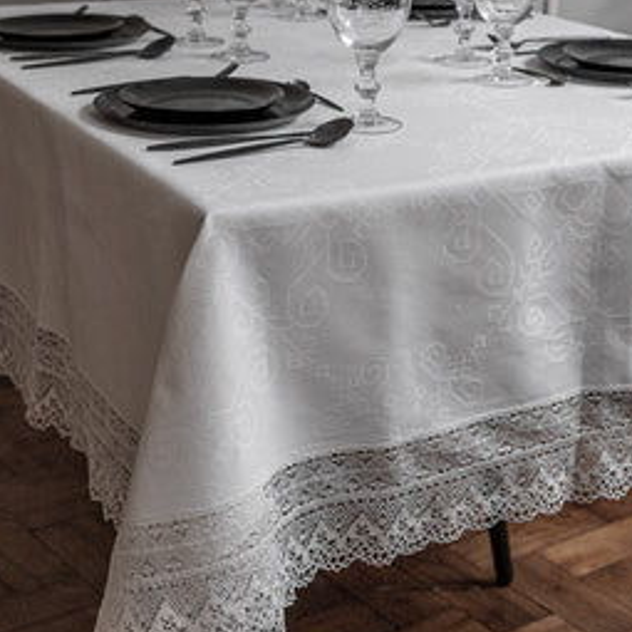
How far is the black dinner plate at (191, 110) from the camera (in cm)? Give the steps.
Endpoints: (92, 113), (317, 100)
Actual span ≈ 21.5 cm
Span in pixels = √((317 - 92)² + (113 - 100)²) = 225 px
Focal length ≈ 1530 px
Depth = focal length · actual span / span in pixels = 1530 · 21.5 / 225 = 146.2 cm
